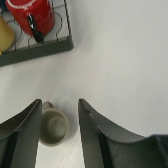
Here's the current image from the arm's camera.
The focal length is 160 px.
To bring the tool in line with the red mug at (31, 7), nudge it left.
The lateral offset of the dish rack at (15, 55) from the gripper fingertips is 0.10 m left.
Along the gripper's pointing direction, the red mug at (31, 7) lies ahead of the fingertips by 0.23 m.
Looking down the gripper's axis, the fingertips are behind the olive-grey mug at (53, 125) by 0.06 m.
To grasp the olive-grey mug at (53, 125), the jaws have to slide left.
